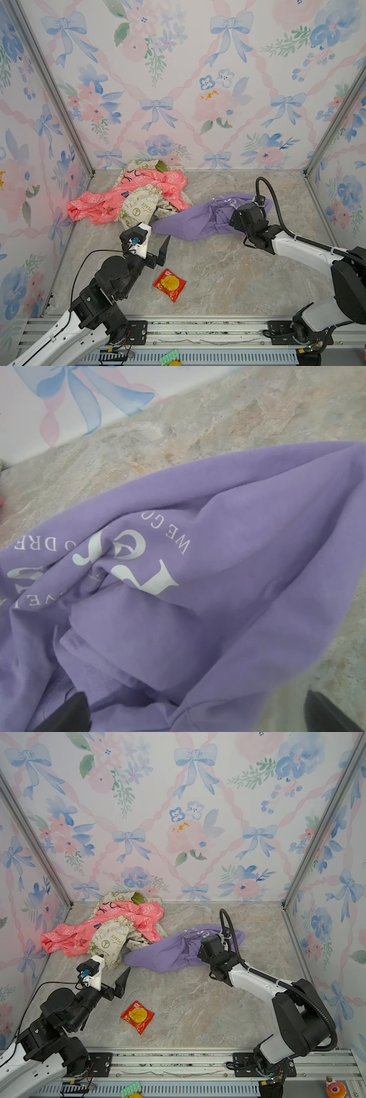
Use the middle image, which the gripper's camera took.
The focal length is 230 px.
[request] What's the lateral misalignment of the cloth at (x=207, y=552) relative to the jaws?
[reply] right by 0.3 inches
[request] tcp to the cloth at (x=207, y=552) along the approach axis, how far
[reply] 2.9 inches
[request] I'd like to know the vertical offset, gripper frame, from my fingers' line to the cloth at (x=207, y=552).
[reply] up by 1.3 inches
